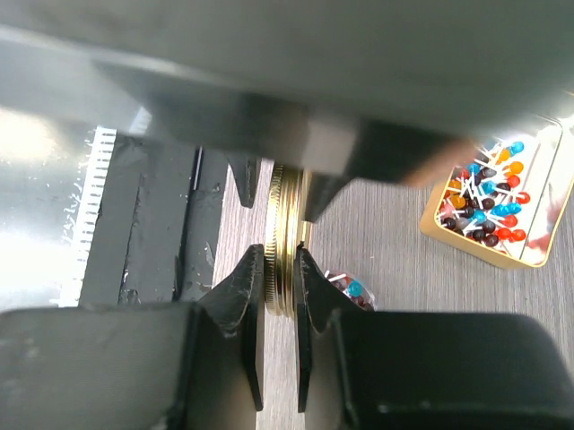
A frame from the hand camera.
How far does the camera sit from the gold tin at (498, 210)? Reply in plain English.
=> The camera is separated from the gold tin at (498, 210) by 38.0 centimetres.
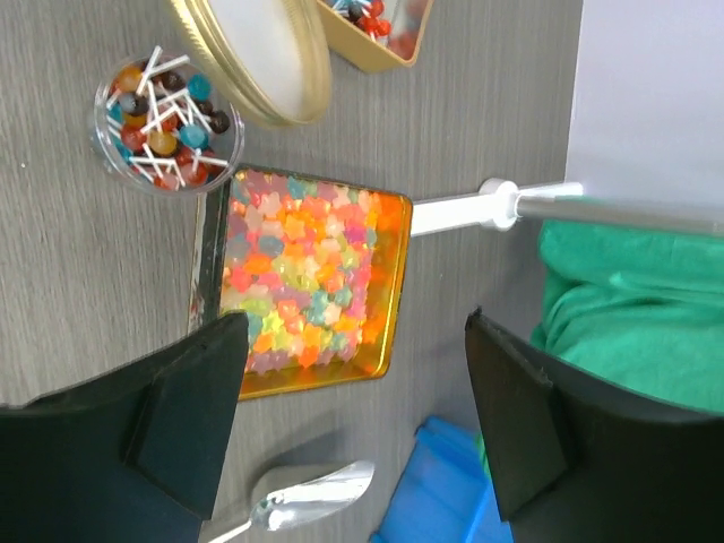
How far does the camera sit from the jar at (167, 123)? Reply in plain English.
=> The camera is separated from the jar at (167, 123) by 26.4 centimetres.
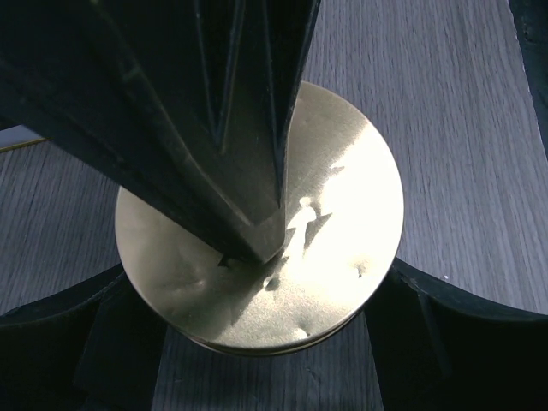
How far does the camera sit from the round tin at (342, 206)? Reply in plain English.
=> The camera is separated from the round tin at (342, 206) by 9.0 centimetres.
